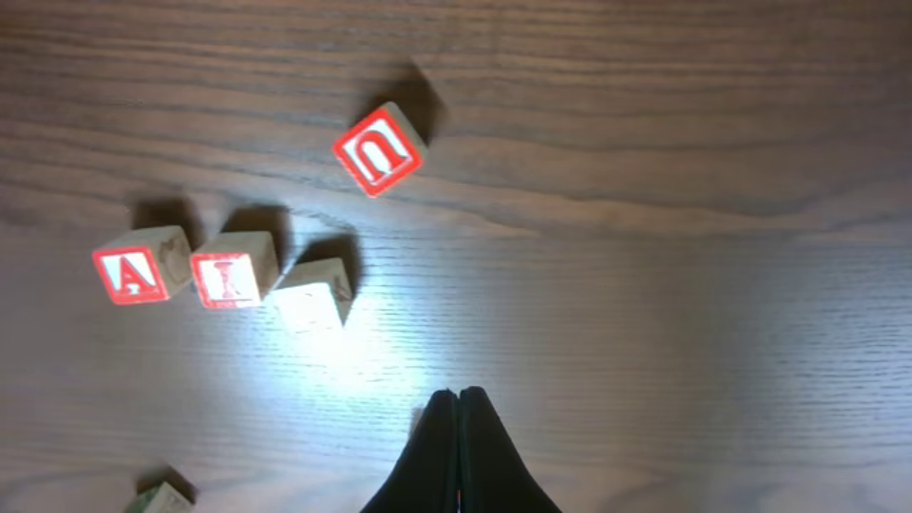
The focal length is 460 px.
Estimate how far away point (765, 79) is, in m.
0.217
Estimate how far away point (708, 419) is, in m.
0.298
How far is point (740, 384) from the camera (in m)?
0.287
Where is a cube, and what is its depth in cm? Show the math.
Pixel: (144, 258)
Edges: (138, 229), (147, 302)
Size in pixels = √((147 - 138)² + (302 - 229)²) = 74 px
Real size ≈ 3.9 cm
Depth = focal length × real size / size in pixels = 460 × 3.9 / 74 = 24.2 cm
